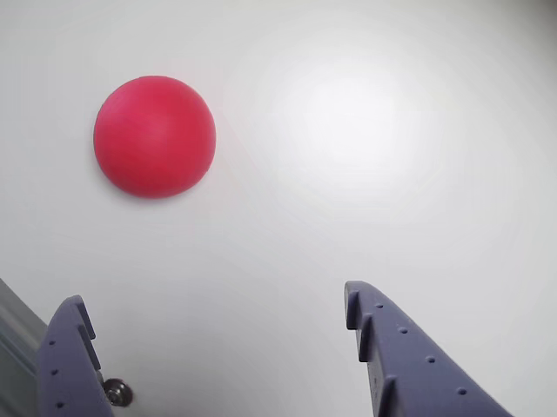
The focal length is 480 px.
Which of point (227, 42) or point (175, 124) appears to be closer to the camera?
point (175, 124)

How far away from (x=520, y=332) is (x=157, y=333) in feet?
0.713

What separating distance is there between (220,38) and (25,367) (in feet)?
0.687

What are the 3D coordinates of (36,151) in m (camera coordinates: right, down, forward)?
(-0.174, -0.034, 0.249)

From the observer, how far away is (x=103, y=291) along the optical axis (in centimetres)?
25.1

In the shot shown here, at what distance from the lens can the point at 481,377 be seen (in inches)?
10.22

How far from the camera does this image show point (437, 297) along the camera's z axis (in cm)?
25.8

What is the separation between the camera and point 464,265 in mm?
258

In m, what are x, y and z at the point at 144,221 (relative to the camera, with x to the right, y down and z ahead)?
(-0.093, 0.009, 0.252)

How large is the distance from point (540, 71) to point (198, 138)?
21.0cm

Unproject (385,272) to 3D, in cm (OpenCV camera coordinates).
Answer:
(4.0, 3.6, 25.7)

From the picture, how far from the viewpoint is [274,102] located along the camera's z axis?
25.5 centimetres

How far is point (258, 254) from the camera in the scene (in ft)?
0.836

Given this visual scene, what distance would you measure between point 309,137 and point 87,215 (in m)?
0.136

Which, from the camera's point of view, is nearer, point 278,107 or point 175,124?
point 175,124

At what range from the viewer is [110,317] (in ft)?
0.826

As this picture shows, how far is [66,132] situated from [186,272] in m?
0.114

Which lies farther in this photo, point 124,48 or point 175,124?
point 124,48

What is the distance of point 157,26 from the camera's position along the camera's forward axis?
25.3cm

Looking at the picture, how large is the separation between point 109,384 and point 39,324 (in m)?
0.056

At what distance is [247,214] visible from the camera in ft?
0.835
